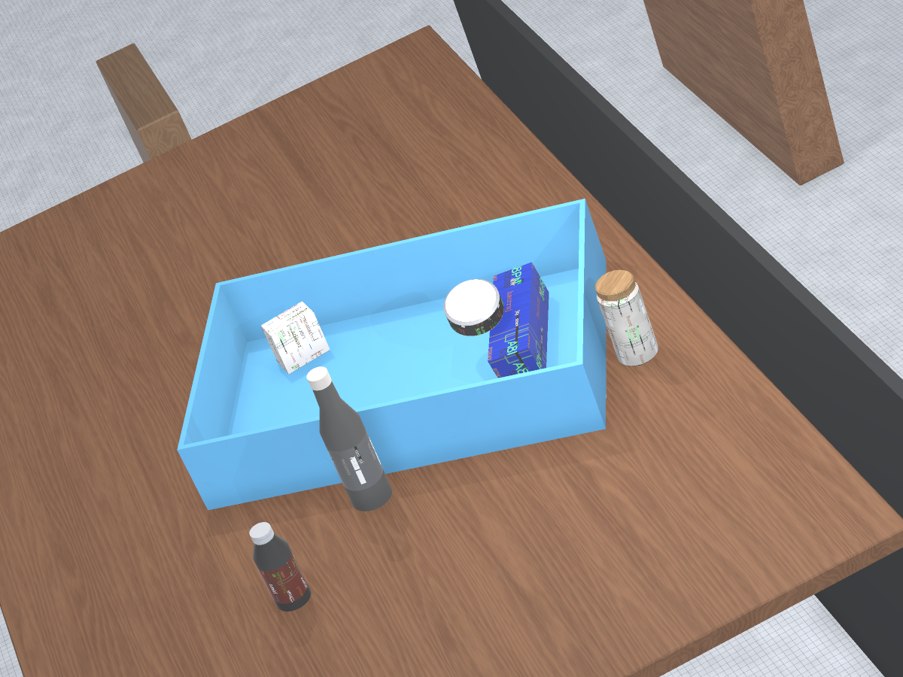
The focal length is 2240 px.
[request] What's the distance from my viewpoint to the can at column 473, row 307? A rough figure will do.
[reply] 3.3 metres.
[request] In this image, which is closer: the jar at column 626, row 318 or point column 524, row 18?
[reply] The jar at column 626, row 318.
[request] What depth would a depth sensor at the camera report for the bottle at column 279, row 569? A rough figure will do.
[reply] 3.0 metres.
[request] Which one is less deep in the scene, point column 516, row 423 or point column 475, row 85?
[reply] Point column 516, row 423.
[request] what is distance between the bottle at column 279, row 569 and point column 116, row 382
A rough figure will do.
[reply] 0.7 metres.
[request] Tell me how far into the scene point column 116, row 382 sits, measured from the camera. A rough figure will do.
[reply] 3.6 metres.
